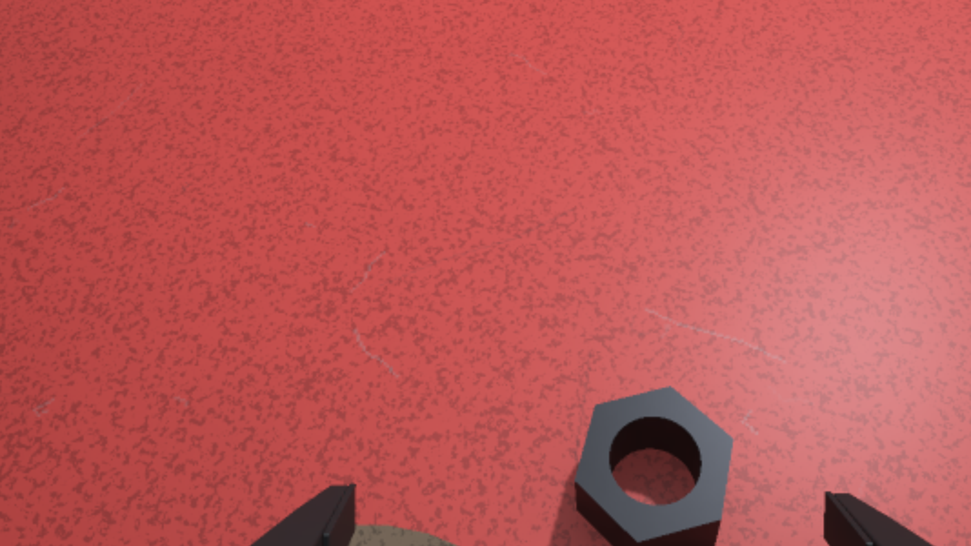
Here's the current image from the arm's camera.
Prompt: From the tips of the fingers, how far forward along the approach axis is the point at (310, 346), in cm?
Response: Still 4.5 cm.

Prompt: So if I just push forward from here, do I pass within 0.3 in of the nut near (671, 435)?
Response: No.

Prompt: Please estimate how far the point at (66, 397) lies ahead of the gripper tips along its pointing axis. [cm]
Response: Something like 4.0 cm.

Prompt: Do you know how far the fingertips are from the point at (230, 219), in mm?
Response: Looks like 119 mm.

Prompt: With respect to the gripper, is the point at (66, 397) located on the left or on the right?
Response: I'd say left.

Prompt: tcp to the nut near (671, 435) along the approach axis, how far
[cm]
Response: Something like 1.8 cm.

